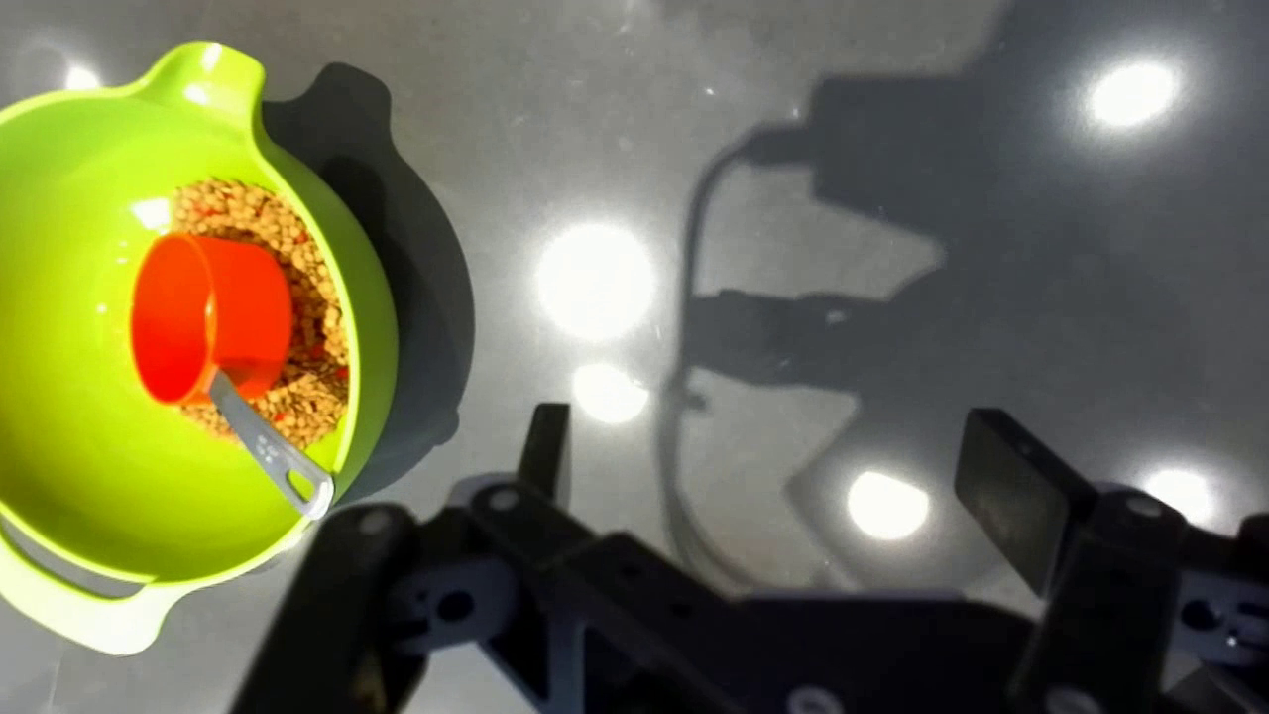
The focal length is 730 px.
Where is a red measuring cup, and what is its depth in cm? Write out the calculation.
Pixel: (213, 294)
Edges: (211, 238), (211, 382)
Apparent size = 382 - 238 = 144 px
Real size ≈ 5.9 cm
Distance = focal length × real size / apparent size = 730 × 5.9 / 144 = 29.9 cm
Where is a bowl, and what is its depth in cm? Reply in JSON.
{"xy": [139, 497], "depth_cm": 31.2}
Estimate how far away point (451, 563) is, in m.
0.109
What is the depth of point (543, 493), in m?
0.123
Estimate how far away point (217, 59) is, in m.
0.249
